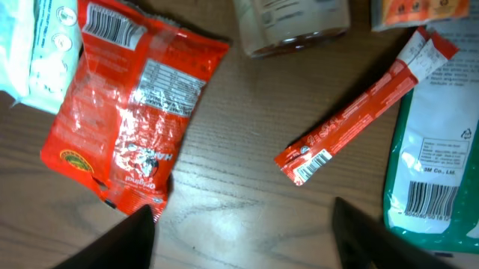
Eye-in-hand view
For pointing straight at the red snack bag @ column 150, row 62, is the needed shift up or down in the camera frame? Answer: up
how far is the hand from the barcode @ column 431, row 197 at the finger tips
In cm, please. Answer: 19.2
Estimate how far the red snack bag @ column 150, row 62 sits to the left or right of the gripper tips. In cm, please. Use signs: + is right. Answer: -6.0
What's the camera depth reading for the red snack bag @ column 150, row 62 (cm)? Answer: 16.6
